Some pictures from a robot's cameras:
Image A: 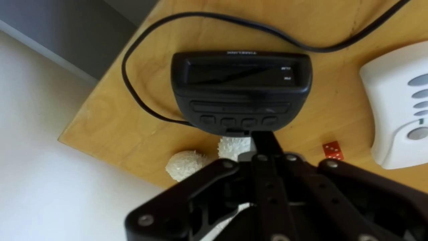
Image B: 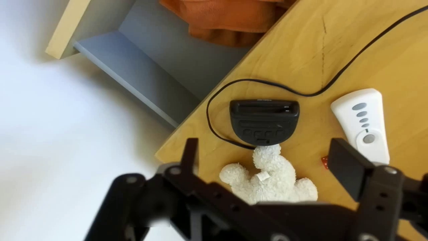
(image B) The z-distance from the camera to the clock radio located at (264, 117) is 34 cm.
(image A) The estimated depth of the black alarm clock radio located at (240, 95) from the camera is 16 cm.
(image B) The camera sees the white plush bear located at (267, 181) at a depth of 37 cm.
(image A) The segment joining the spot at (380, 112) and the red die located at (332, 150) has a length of 8 cm.
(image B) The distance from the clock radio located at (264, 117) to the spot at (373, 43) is 17 cm.
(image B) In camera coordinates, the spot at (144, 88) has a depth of 49 cm.
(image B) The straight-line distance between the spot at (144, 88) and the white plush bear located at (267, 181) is 30 cm.
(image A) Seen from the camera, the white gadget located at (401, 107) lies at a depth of 18 cm.
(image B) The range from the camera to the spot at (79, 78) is 50 cm.
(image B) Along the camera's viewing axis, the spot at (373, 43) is 32 cm out.
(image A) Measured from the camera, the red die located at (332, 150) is 25 cm away.
